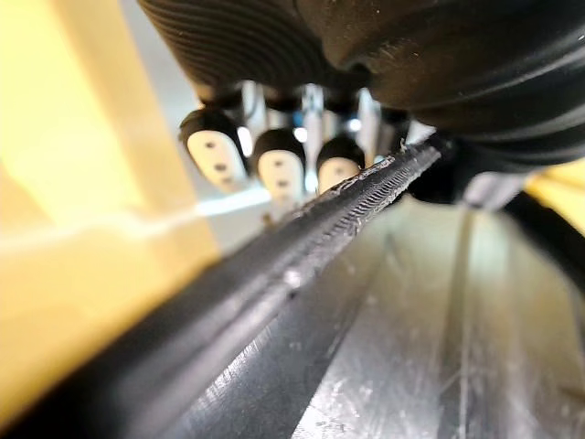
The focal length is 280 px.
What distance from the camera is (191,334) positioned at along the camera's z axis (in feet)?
0.17

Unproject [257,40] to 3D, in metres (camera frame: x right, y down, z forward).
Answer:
(-0.014, -0.062, 0.091)

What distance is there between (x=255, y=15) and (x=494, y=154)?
0.259 ft

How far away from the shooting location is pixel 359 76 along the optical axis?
85mm

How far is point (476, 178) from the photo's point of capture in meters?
0.10

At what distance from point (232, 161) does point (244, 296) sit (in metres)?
0.09

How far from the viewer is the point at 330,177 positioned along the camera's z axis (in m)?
0.12

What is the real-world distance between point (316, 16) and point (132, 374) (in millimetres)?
95

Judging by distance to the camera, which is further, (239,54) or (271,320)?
(239,54)

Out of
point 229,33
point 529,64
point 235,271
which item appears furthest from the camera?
point 229,33

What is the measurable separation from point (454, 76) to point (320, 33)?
43 mm

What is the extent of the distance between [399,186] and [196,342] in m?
0.08

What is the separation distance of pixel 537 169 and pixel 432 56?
0.142ft

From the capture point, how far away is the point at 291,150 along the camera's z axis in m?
0.12

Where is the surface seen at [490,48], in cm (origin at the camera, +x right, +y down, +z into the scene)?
(3.4, -3.2, 4.9)

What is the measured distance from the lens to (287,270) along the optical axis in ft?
0.22

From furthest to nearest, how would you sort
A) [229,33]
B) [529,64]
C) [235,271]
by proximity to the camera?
[229,33] > [235,271] > [529,64]

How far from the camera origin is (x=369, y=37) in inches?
2.84

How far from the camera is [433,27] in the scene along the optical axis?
5.7cm

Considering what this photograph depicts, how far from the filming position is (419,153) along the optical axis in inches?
4.17

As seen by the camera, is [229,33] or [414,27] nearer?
[414,27]

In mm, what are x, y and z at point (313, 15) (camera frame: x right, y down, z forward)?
(4, -59, 77)
